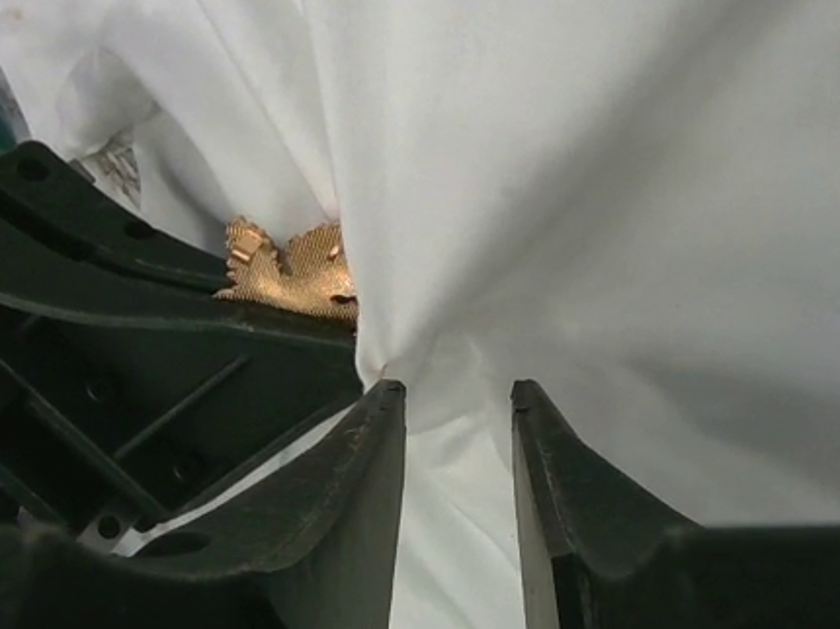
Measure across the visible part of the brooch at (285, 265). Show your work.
Physical size ≈ 2.9 cm
Edges: (230, 256), (351, 277)
Size in the image = √((351 - 230)² + (277 - 256)²) = 123 px
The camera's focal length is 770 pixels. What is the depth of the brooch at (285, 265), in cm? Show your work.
Distance = focal length · physical size / size in the image = 770 · 2.9 / 123 = 18.2 cm
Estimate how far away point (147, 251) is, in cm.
19.2
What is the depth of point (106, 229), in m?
0.193
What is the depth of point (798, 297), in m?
0.128
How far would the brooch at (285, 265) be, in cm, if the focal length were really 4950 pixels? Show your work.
Distance = focal length · physical size / size in the image = 4950 · 2.9 / 123 = 116.7 cm
